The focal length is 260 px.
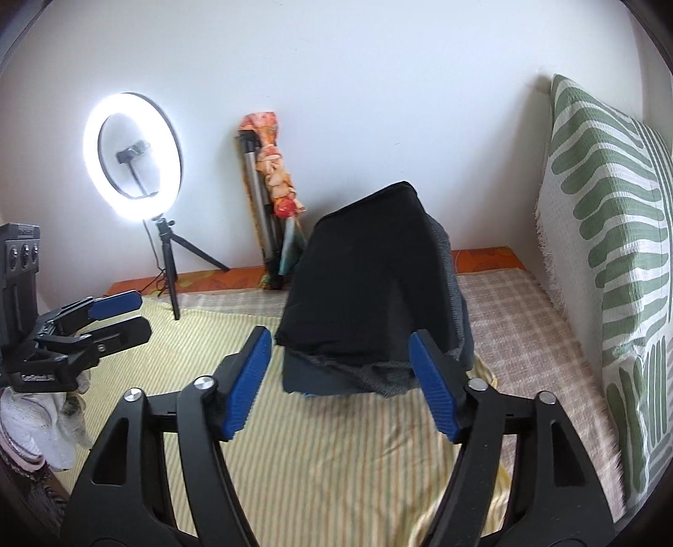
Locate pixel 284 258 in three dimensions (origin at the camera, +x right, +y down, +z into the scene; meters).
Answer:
(-0.093, -0.014, 0.454)

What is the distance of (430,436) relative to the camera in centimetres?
24.4

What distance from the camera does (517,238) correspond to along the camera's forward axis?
1.686 feet

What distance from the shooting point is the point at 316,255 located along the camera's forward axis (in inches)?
13.84

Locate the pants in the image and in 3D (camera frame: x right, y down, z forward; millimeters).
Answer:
(370, 286), at (37, 22, 283)

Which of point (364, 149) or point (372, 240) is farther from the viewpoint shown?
point (364, 149)

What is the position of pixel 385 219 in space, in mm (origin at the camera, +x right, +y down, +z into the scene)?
(65, -63, 339)

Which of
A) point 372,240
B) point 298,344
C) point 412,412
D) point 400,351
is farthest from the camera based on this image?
point 372,240

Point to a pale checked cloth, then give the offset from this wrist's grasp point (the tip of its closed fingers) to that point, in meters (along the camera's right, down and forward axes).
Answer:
[517,320], offset (0.306, 0.055, 0.228)

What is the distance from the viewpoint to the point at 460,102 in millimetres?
351

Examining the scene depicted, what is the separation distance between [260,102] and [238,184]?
0.16 metres

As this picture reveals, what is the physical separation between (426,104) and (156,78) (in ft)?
1.67

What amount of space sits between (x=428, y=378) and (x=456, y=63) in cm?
47.6

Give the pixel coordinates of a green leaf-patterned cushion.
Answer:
(610,261)

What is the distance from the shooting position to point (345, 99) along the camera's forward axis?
365 millimetres

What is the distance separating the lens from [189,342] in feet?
1.34

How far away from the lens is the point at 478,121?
36.8cm

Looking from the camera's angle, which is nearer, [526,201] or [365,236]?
[365,236]

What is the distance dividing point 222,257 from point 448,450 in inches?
22.59

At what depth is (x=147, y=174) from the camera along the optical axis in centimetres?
41.3
